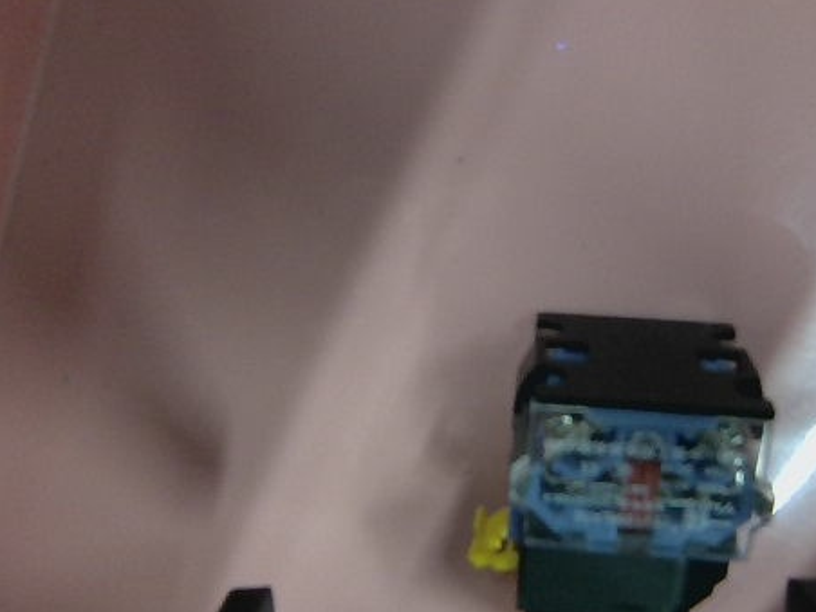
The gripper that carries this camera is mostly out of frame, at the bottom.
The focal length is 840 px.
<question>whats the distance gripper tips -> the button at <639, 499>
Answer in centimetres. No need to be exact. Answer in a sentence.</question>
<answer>The fingertips are 5 cm from the button at <639, 499>.</answer>
